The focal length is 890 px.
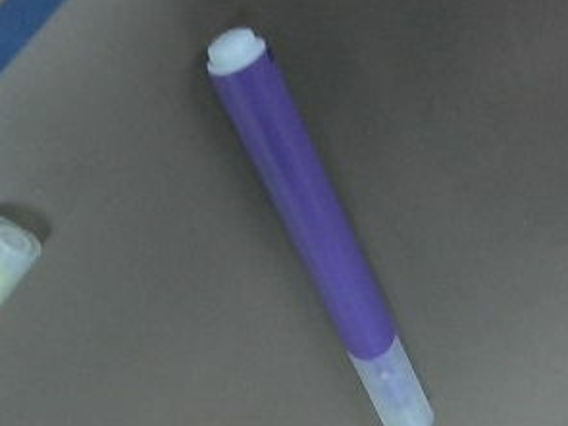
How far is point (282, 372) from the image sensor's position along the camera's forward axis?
0.875 feet

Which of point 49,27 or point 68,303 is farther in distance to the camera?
point 68,303

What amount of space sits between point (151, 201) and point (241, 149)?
0.028 m

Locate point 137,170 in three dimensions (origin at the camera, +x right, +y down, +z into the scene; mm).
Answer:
(-38, -11, 233)

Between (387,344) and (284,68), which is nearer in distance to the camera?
(284,68)

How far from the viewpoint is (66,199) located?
234 mm

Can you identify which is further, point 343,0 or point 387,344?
point 387,344

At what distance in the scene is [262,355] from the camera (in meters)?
0.263

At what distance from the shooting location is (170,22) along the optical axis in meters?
0.219

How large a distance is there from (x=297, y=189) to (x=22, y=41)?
0.076 metres

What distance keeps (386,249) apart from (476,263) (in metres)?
0.028

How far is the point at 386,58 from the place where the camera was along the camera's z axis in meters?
0.230

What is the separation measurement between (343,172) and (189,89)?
0.047 meters

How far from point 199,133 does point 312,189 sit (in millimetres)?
33

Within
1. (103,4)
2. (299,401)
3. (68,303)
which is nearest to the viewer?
(103,4)

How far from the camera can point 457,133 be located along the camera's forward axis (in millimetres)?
241

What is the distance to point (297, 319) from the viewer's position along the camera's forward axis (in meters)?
0.259

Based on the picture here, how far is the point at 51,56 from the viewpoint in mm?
218

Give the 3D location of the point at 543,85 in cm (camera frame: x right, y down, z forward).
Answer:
(6.8, -3.3, 23.9)

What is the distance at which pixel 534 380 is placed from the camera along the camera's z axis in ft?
0.919

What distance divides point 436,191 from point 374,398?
0.067 metres

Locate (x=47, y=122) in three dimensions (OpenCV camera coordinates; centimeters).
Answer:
(-5.9, -2.3, 22.5)

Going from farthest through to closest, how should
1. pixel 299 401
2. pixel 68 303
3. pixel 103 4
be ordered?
pixel 299 401 > pixel 68 303 > pixel 103 4
